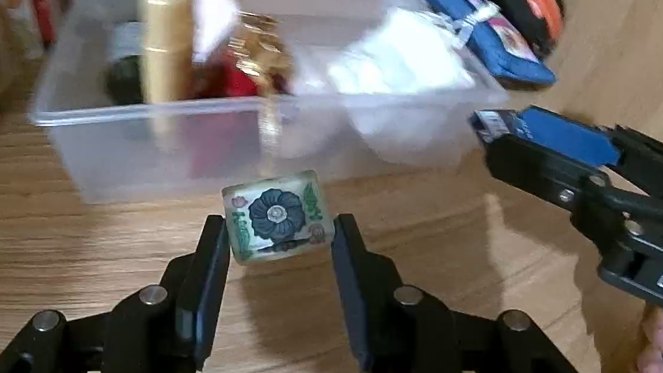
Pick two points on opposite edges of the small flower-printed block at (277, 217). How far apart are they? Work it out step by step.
True size ≈ 2.6 cm
Endpoints: (270, 179), (286, 256)
Size in pixels = √((286 - 270)² + (256 - 179)²) = 79 px
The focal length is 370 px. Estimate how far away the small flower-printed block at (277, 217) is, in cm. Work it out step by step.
Depth = focal length × true size / size in pixels = 370 × 2.6 / 79 = 12.2 cm
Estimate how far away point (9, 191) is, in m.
0.175
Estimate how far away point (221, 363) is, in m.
0.143
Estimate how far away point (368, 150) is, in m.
0.209
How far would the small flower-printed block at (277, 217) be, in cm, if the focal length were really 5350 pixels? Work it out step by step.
Depth = focal length × true size / size in pixels = 5350 × 2.6 / 79 = 176.1 cm
